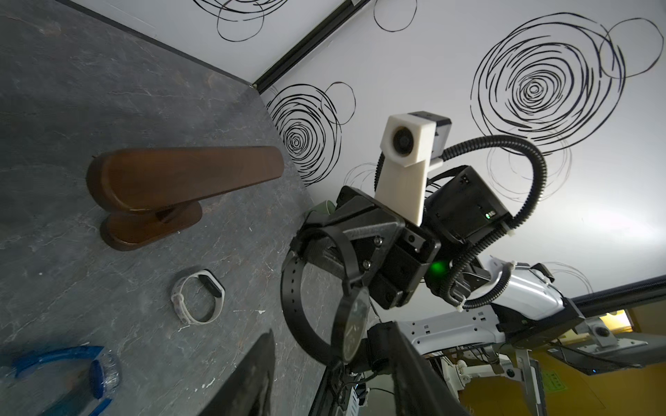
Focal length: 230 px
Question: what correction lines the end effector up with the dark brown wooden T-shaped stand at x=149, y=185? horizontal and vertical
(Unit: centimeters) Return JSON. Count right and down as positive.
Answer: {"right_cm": -13.6, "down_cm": -2.5}

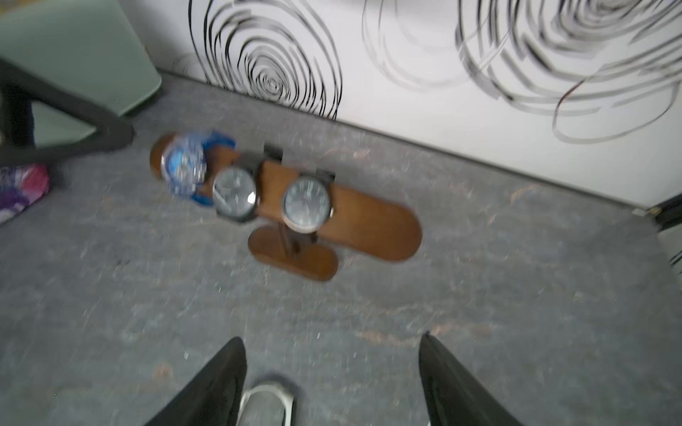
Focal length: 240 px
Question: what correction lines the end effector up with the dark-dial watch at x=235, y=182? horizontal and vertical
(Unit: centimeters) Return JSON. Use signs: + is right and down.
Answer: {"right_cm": -8.2, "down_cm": -2.0}

